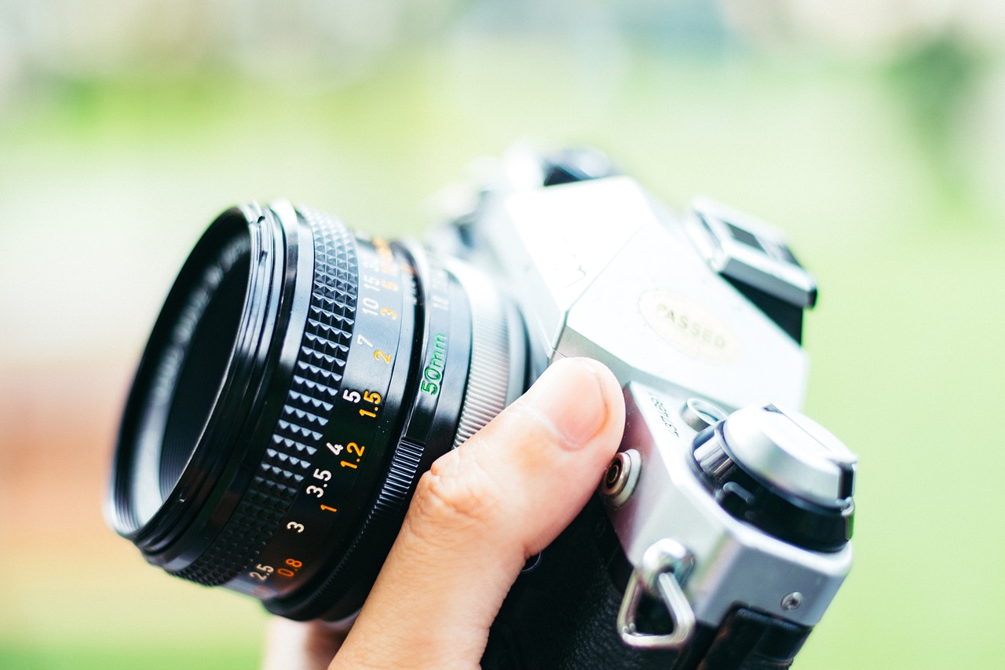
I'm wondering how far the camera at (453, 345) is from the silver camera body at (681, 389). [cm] 4.2 cm
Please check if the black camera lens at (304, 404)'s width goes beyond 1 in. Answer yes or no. Yes
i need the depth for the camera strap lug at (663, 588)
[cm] 19.7 cm
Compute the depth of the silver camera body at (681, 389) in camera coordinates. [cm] 22.5 cm
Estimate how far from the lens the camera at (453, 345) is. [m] 0.233 m
